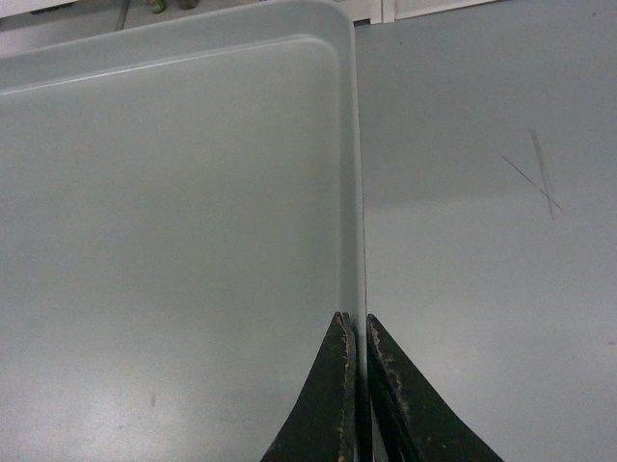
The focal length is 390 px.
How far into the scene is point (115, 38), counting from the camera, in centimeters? approximately 18.2 cm
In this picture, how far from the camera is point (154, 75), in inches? approximately 7.3 in
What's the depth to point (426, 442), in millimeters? approximately 62 mm
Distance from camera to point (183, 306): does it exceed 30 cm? no
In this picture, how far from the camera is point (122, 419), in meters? approximately 0.110 m
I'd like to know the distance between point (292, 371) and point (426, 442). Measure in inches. approximately 2.0 in
